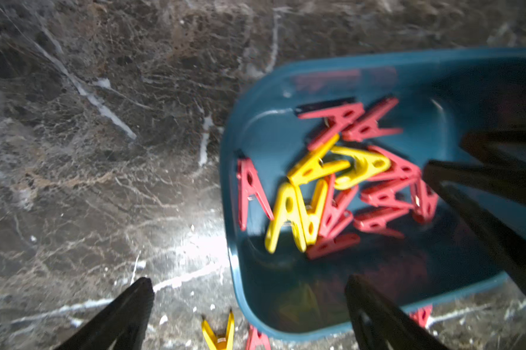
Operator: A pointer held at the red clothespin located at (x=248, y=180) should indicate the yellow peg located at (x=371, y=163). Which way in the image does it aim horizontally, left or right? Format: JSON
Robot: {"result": "right"}
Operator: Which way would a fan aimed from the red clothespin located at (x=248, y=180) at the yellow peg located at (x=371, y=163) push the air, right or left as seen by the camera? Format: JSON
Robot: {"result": "right"}
